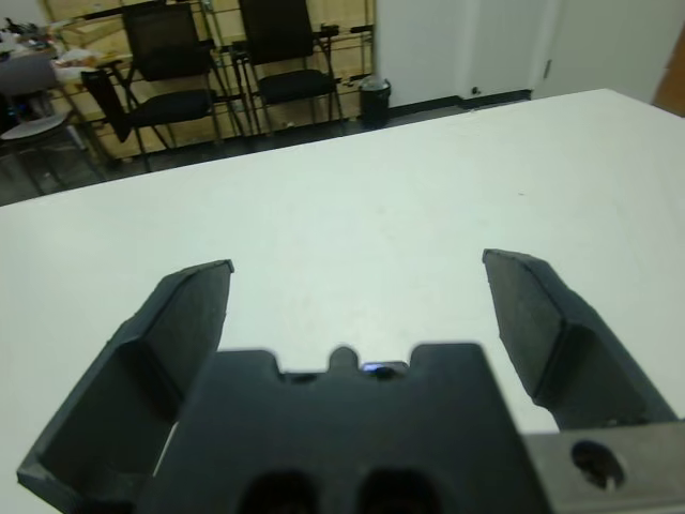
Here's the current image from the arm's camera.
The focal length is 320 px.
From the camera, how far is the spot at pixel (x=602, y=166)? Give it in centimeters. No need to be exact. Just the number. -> 36
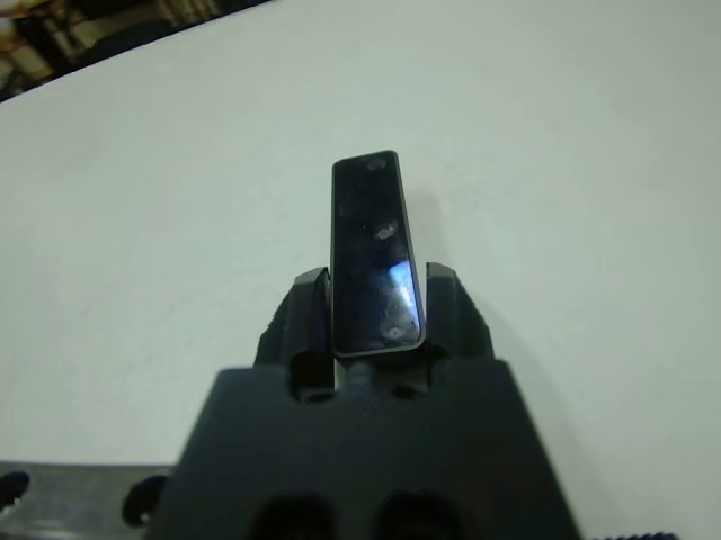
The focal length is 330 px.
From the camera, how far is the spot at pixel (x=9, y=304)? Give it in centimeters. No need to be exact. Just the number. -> 15
